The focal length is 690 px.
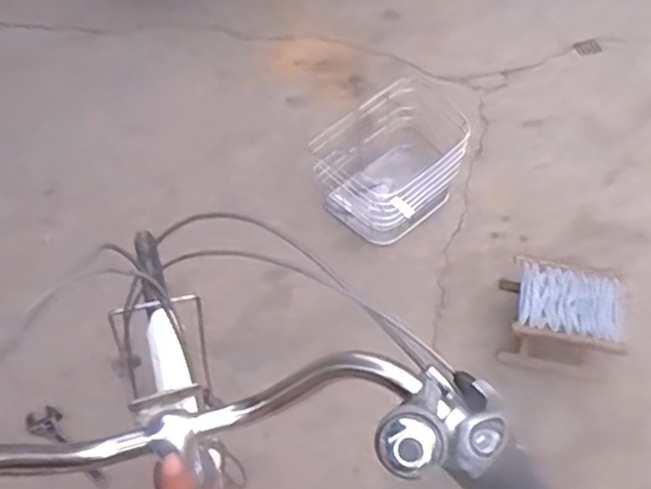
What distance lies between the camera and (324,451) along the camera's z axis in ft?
4.733

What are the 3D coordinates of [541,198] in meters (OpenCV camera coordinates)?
(0.589, -0.127, 1.911)

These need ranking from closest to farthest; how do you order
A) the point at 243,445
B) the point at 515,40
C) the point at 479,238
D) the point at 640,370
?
the point at 243,445 < the point at 640,370 < the point at 479,238 < the point at 515,40

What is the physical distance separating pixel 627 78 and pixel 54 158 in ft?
5.539

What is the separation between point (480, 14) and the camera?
7.066ft

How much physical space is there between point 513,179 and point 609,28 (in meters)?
0.716

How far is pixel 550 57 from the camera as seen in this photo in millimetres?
2150

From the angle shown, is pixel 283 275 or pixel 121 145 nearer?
pixel 283 275

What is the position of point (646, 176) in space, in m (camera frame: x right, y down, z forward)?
(0.867, -0.184, 1.908)

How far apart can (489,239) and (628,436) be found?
570mm

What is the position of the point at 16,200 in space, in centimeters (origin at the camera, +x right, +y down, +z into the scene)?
(-81.4, -11.6, 177.5)

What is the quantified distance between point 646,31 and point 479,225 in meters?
0.932

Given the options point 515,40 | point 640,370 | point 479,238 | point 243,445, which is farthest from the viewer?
point 515,40

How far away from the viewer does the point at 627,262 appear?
1.682 m

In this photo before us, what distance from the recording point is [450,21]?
6.975 feet

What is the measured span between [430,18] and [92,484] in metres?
1.598

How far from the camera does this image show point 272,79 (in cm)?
205.5

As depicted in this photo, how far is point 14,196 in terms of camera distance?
1.791 m

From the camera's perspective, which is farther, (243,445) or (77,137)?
(77,137)

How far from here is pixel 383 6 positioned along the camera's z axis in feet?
6.969

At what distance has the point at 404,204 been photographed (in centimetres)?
177.3

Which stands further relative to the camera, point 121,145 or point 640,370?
point 121,145

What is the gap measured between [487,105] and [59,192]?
123.8 cm
